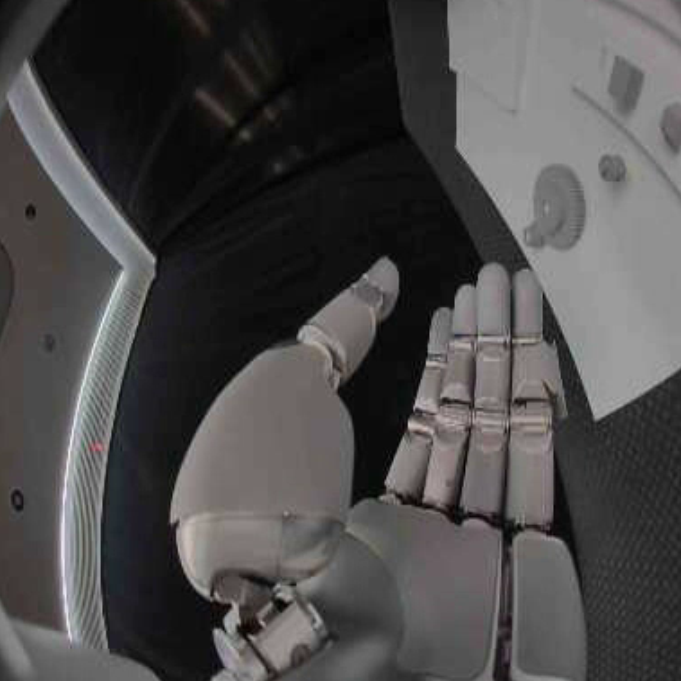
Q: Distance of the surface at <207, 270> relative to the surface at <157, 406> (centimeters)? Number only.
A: 69.8
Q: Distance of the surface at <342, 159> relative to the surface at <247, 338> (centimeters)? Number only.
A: 103.0
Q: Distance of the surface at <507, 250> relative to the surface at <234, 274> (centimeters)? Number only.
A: 130.5
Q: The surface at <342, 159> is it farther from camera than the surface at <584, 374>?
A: yep
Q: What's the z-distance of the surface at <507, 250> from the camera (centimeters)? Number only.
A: 26.1
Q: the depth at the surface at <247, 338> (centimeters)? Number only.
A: 105.1
